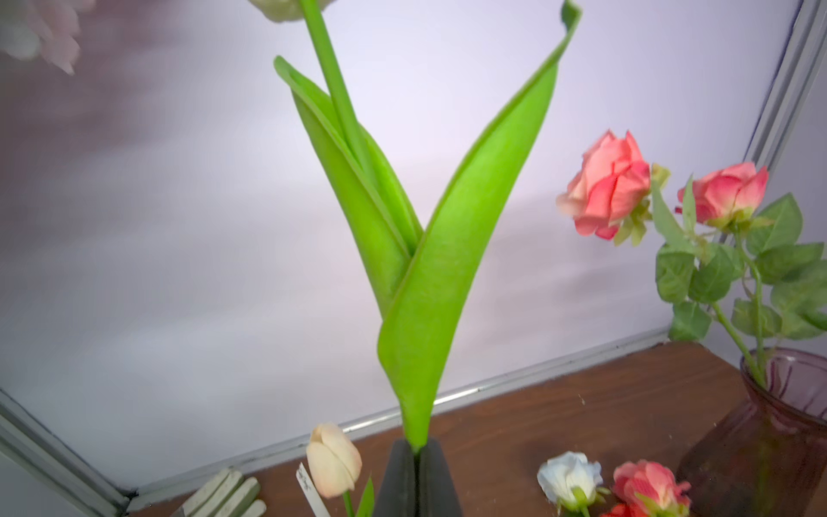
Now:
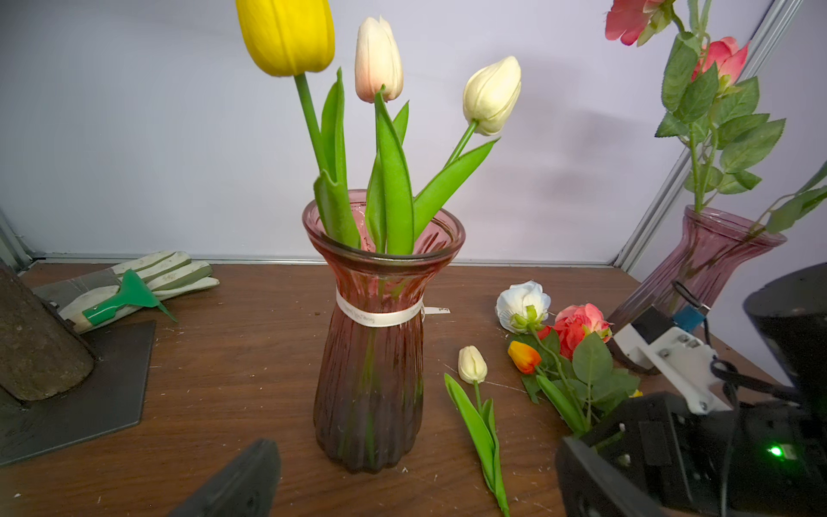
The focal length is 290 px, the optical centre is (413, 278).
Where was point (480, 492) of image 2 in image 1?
out of view
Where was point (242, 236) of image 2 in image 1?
[280, 431]
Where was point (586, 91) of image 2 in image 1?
hidden
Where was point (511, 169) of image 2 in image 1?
[523, 294]
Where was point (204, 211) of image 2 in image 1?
[244, 424]
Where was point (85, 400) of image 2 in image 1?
out of view
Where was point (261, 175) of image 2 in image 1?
[283, 384]
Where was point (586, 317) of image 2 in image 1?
[649, 485]
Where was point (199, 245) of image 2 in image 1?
[247, 448]
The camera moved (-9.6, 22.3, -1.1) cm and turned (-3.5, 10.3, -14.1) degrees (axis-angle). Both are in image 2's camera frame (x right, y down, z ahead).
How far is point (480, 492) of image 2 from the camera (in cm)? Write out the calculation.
Same point in image 1: out of view, so can't triangulate
Depth by eye ≈ 27.2 cm
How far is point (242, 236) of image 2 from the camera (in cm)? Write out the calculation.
Same point in image 1: (280, 431)
Lens distortion: small, but non-square pixels can throw off triangulation
Depth by eye ≈ 50.7 cm
